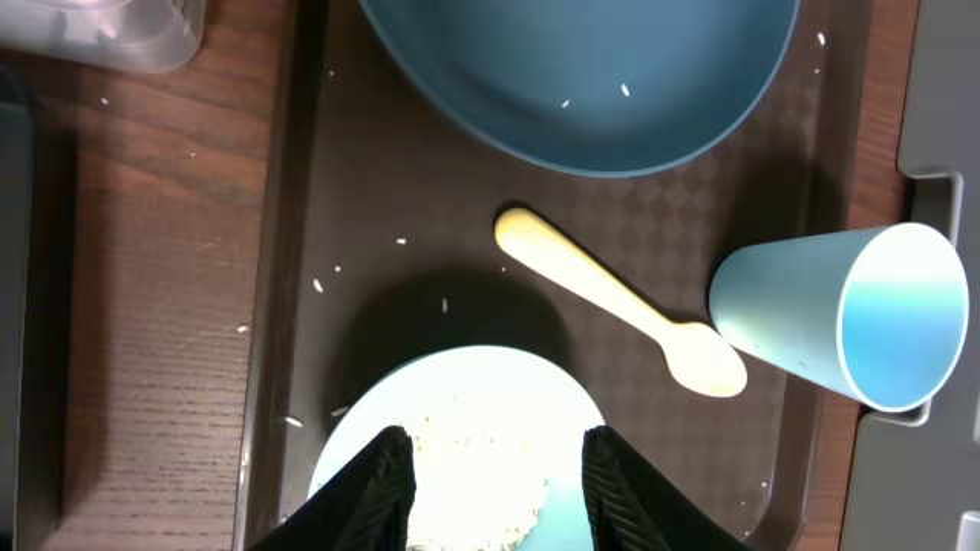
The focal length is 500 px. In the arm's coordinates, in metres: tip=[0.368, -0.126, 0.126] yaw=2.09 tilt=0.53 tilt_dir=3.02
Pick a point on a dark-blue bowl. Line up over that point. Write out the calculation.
Dark-blue bowl: at (604, 86)
Where the gripper would land: (410, 362)
Error right in the picture: about 0.100 m
Error up in the picture: about 0.120 m
Picture right, in the arm's axes = (cos(yaw), sin(yaw)) = (cos(2.09), sin(2.09)) = (-0.496, 0.868)
Picture up, in the arm's axes = (-sin(yaw), cos(yaw)) = (-0.868, -0.496)
Move = error right * picture right + error up * picture up = 0.100 * (-0.496, 0.868) + 0.120 * (-0.868, -0.496) = (-0.154, 0.027) m
New position = tip + move = (0.368, -0.126) + (-0.154, 0.027) = (0.214, -0.099) m
Length of the move = sqrt((-0.154)^2 + 0.027^2) = 0.156 m
Lined up before moving (within 0.02 m)? 0.156 >= 0.02, so no
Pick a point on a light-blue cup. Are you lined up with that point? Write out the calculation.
Light-blue cup: at (865, 335)
Where the gripper would land: (410, 362)
Error right in the picture: about 0.215 m
Error up in the picture: about 0.001 m
Picture right, in the arm's axes = (cos(yaw), sin(yaw)) = (cos(2.09), sin(2.09)) = (-0.496, 0.868)
Picture up, in the arm's axes = (-sin(yaw), cos(yaw)) = (-0.868, -0.496)
Move = error right * picture right + error up * picture up = 0.215 * (-0.496, 0.868) + 0.001 * (-0.868, -0.496) = (-0.108, 0.186) m
New position = tip + move = (0.368, -0.126) + (-0.108, 0.186) = (0.260, 0.060) m
Length of the move = sqrt((-0.108)^2 + 0.186^2) = 0.215 m
Lined up (within 0.02 m)? 0.215 >= 0.02, so no
